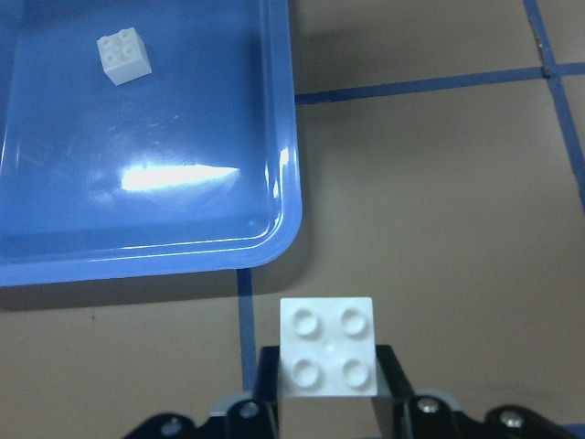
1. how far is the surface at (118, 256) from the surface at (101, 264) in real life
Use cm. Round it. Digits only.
1
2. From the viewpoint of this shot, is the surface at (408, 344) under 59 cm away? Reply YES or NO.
YES
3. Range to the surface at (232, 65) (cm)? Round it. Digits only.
34
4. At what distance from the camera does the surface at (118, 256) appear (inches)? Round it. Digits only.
11
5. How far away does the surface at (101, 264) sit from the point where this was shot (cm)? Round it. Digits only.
28
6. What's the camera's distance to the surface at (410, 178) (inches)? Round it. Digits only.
12
